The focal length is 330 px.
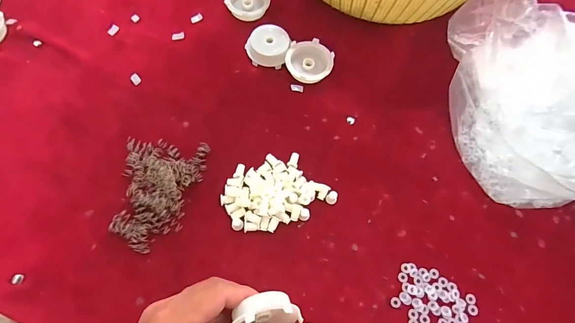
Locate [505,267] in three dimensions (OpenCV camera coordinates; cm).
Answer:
(22.2, 10.8, 33.5)

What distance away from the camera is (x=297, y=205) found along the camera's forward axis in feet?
1.110

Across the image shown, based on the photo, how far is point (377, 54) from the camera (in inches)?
16.53

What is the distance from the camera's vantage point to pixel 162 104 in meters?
0.388

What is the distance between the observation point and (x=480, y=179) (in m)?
0.368

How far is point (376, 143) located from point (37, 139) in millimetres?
387

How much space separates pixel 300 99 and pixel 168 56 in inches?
6.97

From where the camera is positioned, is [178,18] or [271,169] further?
[178,18]

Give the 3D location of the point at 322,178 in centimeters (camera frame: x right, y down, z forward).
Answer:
(3.8, 1.9, 35.8)

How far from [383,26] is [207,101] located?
0.817 ft

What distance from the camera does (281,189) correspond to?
13.53 inches

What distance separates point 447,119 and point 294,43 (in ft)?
0.686

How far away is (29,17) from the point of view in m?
0.418

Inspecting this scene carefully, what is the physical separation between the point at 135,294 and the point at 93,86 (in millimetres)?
250

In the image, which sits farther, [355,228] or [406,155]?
[406,155]

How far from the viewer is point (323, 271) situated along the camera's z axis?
0.324 m

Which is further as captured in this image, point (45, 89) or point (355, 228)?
point (45, 89)

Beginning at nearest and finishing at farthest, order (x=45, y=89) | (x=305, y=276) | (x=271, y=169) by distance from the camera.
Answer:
1. (x=305, y=276)
2. (x=271, y=169)
3. (x=45, y=89)

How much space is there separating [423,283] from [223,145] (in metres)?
0.252

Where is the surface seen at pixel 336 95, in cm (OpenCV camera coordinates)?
(6.1, -8.1, 40.5)

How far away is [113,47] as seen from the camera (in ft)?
1.355

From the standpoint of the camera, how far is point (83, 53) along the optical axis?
0.403 metres

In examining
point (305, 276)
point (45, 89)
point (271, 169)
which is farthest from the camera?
point (45, 89)
